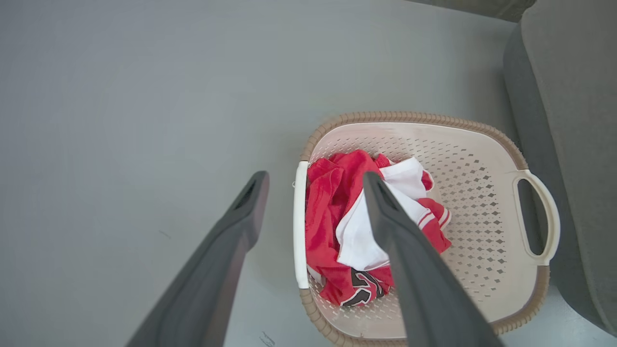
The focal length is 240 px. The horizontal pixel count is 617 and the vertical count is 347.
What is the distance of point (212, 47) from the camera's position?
40.1 centimetres

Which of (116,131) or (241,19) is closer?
(116,131)

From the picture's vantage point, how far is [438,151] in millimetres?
329

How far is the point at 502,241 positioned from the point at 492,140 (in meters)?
0.128

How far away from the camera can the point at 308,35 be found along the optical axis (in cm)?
44.2

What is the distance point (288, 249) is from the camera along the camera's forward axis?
34.6cm

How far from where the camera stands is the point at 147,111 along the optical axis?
1.164 feet

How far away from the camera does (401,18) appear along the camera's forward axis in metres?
0.499

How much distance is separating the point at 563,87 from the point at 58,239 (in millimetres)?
735

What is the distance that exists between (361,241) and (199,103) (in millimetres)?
318

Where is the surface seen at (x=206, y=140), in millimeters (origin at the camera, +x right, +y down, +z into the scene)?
(-155, -38, 362)

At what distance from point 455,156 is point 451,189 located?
52 millimetres

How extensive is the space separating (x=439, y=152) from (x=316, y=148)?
0.191m

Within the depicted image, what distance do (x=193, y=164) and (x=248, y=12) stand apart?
0.299 metres

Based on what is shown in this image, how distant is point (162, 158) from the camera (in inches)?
13.52

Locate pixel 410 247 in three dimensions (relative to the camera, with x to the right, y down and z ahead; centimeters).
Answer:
(2.9, 2.3, 6.6)

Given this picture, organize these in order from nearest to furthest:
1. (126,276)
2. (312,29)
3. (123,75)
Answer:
1. (126,276)
2. (123,75)
3. (312,29)

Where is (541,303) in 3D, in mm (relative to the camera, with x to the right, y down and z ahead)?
(255, 151, 240)

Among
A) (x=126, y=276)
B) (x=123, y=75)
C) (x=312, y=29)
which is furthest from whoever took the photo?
(x=312, y=29)

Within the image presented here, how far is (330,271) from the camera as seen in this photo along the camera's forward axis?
267mm

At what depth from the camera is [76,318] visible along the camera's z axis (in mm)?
277

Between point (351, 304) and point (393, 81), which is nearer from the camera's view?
point (351, 304)

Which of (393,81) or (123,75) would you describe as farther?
(393,81)
